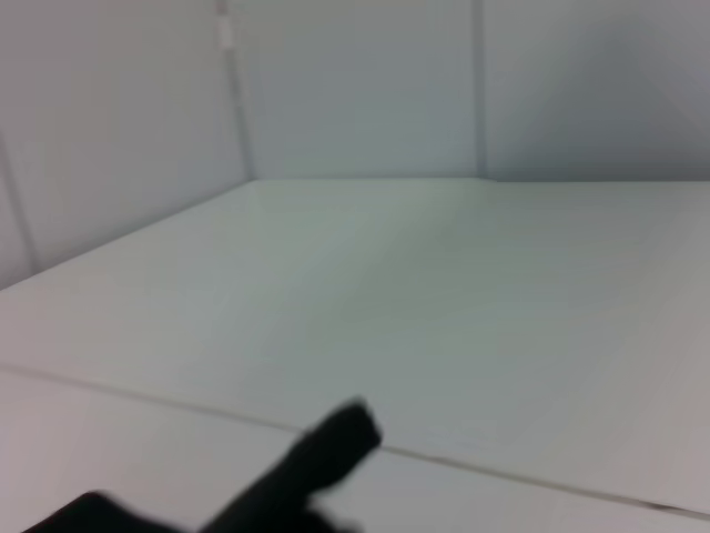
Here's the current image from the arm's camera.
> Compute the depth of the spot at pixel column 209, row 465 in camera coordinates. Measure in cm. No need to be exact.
40 centimetres
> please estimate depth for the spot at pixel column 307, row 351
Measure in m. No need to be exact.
0.52 metres
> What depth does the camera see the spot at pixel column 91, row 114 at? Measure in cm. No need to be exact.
86 centimetres
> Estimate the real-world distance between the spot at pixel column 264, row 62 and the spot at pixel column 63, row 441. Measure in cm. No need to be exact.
71 centimetres
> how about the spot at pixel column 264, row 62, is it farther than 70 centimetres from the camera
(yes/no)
yes
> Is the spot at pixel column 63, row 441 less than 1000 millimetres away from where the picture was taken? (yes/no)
yes
